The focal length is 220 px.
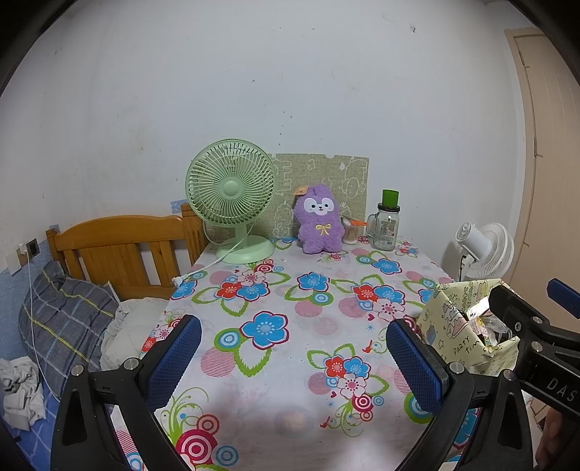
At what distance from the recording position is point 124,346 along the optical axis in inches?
15.12

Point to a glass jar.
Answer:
[386,228]

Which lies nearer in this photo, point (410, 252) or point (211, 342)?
point (211, 342)

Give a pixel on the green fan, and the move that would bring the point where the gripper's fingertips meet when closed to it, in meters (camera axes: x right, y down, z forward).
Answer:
(232, 196), offset (-0.134, -0.162, 0.346)

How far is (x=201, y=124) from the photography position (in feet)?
1.932

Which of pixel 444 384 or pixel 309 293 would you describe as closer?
pixel 444 384

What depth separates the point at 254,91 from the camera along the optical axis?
1.839ft

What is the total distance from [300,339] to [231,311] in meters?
0.148

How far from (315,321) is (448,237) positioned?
81.9cm

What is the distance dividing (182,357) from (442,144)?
38.63 inches

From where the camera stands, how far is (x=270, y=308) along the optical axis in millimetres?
423

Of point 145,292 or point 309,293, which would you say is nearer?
point 309,293

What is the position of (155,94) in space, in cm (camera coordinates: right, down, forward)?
(-47.3, -54.7, 51.3)

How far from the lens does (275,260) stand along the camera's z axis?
0.612 m

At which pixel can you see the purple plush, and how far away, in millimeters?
[320,225], 631 millimeters

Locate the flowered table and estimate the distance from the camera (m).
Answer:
(290, 290), 0.479 m

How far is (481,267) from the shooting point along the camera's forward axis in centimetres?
64.8

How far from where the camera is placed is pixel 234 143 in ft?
1.450

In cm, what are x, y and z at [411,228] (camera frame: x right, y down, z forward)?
(47.1, -10.0, 79.4)

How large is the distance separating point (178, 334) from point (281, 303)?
14.21 inches

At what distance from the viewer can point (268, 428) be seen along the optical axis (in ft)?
0.671
